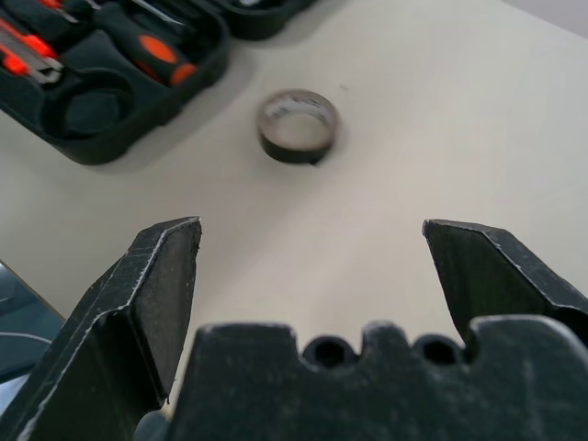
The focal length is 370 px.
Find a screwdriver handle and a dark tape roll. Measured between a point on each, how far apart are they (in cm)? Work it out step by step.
Screwdriver handle: at (156, 57), depth: about 24.3 cm
Dark tape roll: at (297, 101), depth: about 25.3 cm
Gap across the image: about 9.8 cm
Depth gap = 25.3 - 24.3 = 1.0 cm
Total distance = sqrt(gap across the image^2 + depth gap^2) = sqrt(9.8^2 + 1.0^2) = 9.9 cm
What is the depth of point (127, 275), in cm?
6.4
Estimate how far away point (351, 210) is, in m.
0.232
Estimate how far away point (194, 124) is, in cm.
25.4
